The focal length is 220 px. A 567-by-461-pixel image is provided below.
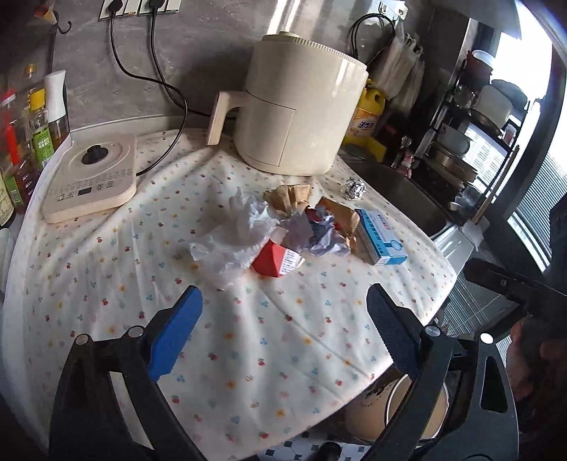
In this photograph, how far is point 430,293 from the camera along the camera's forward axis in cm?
28.3

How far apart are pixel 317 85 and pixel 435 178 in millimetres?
557

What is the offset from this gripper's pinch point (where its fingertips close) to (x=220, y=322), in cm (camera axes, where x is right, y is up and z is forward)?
(-5.9, -5.5, 5.7)

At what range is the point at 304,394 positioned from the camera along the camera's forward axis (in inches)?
6.06

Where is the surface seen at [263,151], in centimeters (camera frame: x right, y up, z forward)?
(-3.4, 13.0, 36.0)

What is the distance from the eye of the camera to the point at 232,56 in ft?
1.23

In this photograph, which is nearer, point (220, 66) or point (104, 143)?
point (104, 143)

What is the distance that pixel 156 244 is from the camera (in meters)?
0.23

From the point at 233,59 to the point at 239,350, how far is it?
21.36 inches

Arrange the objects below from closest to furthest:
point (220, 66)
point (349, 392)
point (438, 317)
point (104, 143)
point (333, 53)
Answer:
1. point (349, 392)
2. point (333, 53)
3. point (104, 143)
4. point (220, 66)
5. point (438, 317)

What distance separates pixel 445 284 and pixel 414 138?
0.60 meters

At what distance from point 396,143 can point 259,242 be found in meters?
0.70

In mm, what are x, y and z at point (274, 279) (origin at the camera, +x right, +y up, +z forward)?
(-10, -59, 239)

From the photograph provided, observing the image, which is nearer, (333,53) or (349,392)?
(349,392)

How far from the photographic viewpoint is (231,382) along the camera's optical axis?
0.484 ft

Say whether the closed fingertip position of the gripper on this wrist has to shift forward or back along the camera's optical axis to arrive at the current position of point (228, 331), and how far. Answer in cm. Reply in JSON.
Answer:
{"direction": "forward", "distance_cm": 5.2}

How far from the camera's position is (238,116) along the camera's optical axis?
38.0 cm

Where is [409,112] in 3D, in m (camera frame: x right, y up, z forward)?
(0.470, 0.427, 0.628)

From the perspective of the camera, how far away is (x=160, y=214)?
0.851 feet

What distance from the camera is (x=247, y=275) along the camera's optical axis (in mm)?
233

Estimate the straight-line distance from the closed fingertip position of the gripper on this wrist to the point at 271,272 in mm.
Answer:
105

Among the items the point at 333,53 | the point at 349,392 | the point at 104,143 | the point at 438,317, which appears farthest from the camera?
the point at 438,317

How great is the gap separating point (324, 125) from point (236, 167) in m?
0.17

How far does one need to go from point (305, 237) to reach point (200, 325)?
148 mm

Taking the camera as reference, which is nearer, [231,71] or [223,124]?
[223,124]

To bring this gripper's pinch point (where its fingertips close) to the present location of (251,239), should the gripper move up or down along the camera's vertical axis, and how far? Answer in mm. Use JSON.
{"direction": "up", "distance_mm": 23}

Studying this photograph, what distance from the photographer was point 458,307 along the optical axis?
720 millimetres
